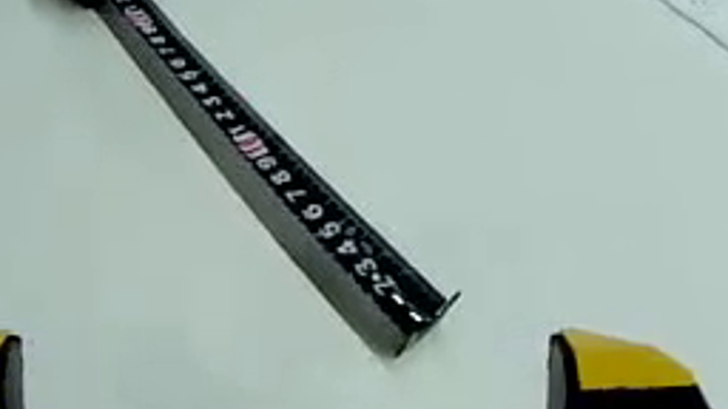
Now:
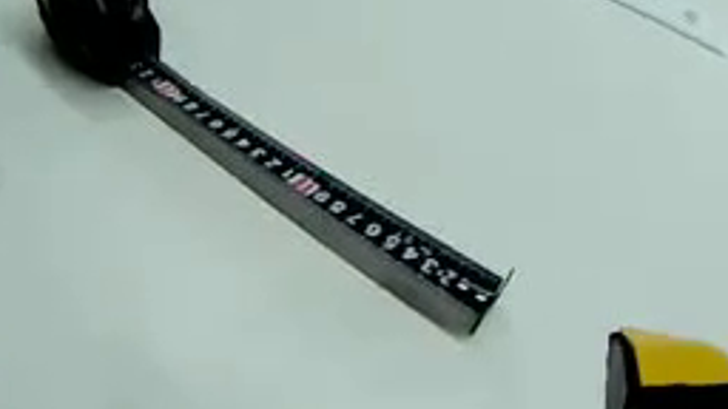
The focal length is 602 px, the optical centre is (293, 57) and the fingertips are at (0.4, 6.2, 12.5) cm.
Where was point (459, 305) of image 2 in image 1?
[386, 320]
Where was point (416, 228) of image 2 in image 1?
[361, 219]
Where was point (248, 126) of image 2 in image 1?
[210, 70]
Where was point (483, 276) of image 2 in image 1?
[424, 292]
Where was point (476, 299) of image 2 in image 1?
[409, 318]
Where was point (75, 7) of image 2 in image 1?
out of view
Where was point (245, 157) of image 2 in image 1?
[199, 104]
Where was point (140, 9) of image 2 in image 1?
out of view
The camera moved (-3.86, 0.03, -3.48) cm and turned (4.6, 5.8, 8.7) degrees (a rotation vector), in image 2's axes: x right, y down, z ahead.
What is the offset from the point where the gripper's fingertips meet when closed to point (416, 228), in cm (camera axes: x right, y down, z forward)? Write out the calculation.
Same point in image 1: (361, 219)
Lens distortion: small
Without the rotation = (361, 219) rotated by (-4.6, -5.8, -8.7) degrees = (329, 262)
Parallax in x = 329 − 416 = -87 px
Pixels from centre = 329 − 293 = 36 px
Depth = (focal length × move right − pixels from centre × move ahead) / parallax = (602 × (-3.86) − 36 × (-3.48)) / (-87) = (-2323.72 − (-125.28)) / (-87) = -2198.44 / (-87) = 25.3 cm
Right of the camera ≈ 5.4 cm
Down from the camera ≈ 7.5 cm
Offset = (right, down, depth) − fingertips = (5.4, 7.5, 25.3) − (0.4, 6.2, 12.5) = (5.0, 1.3, 12.8) cm
Would closing now pinch that exact spot? no
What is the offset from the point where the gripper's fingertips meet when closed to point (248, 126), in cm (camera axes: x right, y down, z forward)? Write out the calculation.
Same point in image 1: (210, 70)
Lens distortion: small
Without the rotation = (210, 70) rotated by (-4.6, -5.8, -8.7) degrees = (153, 137)
Parallax in x = 153 − 248 = -95 px
Pixels from centre = 153 − 293 = -140 px
Depth = (focal length × move right − pixels from centre × move ahead) / parallax = (602 × (-3.86) − (-140) × (-3.48)) / (-95) = (-2323.72 − 487.2) / (-95) = -2810.92 / (-95) = 29.6 cm
Right of the camera = (x − centre x) × depth / focal length = (248 − 293) × 29.6 / 602 = -2.2 cm
Down from the camera = (y − centre y) × depth / focal length = (126 − 57) × 29.6 / 602 = 3.4 cm
Offset = (right, down, depth) − fingertips = (-2.2, 3.4, 29.6) − (0.4, 6.2, 12.5) = (-2.6, -2.8, 17.1) cm
Would closing now pinch that exact spot? no
